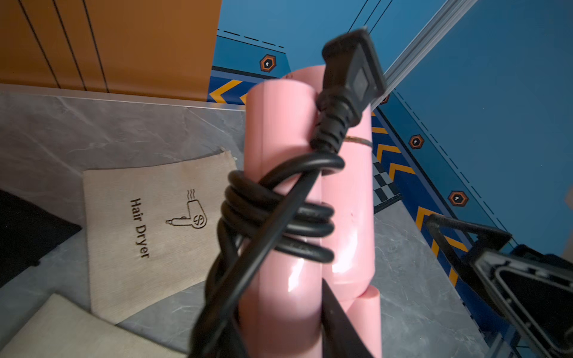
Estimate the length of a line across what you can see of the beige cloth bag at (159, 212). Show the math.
Actual size ≈ 20.2 cm
Edge pixels: (153, 166), (171, 294)
Size in the image = sqrt((171 - 153)^2 + (294 - 166)^2) = 129 px
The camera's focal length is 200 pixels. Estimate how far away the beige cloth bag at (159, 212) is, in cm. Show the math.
Depth = focal length * actual size / size in the image = 200 * 20.2 / 129 = 31.3 cm
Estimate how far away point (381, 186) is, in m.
0.569
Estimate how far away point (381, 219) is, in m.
0.561
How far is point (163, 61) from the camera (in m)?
0.419
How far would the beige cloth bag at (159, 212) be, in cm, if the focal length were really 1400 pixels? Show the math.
Depth = focal length * actual size / size in the image = 1400 * 20.2 / 129 = 219.2 cm
